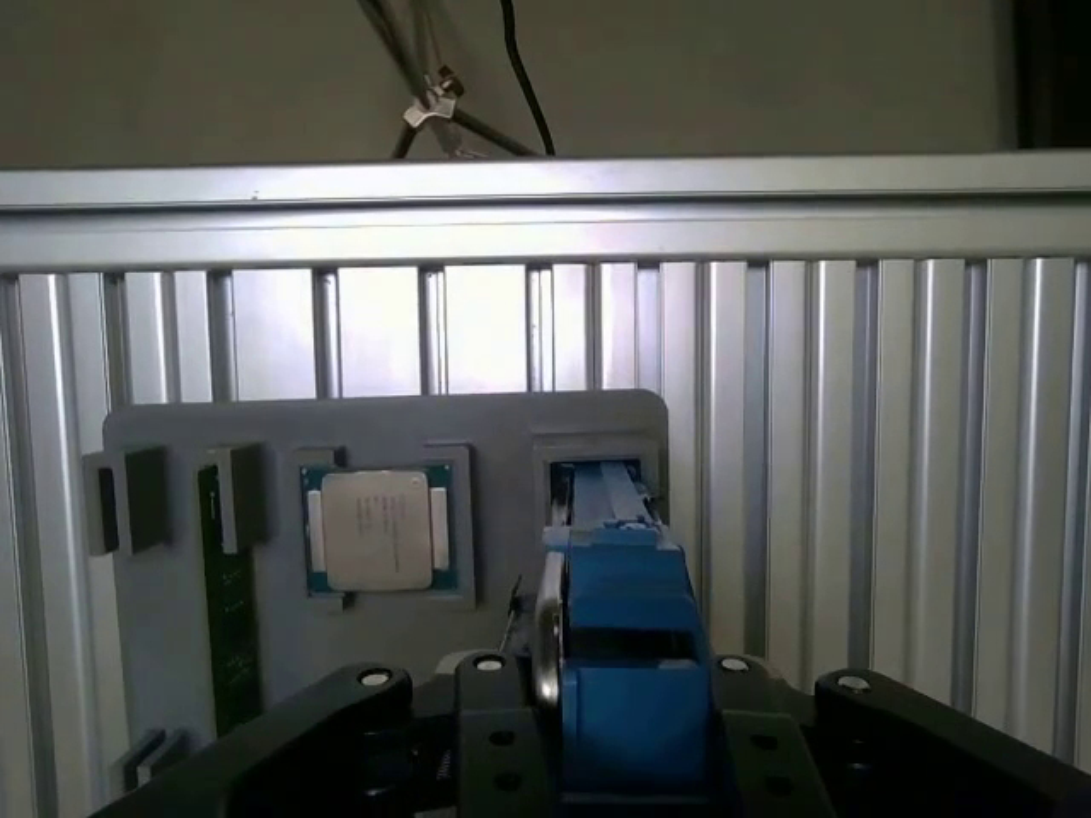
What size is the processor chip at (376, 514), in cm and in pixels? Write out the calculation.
Physical span ≈ 4.2 cm
Edges: (376, 471), (376, 590)
Span in the image = 590 - 471 = 119 px
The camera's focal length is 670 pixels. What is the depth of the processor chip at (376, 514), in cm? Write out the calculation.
Depth = focal length * physical span / span in the image = 670 * 4.2 / 119 = 23.6 cm
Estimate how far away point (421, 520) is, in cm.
23.0
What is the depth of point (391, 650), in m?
0.247
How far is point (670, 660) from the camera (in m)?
0.100
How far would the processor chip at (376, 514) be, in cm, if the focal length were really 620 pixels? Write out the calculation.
Depth = focal length * physical span / span in the image = 620 * 4.2 / 119 = 21.9 cm
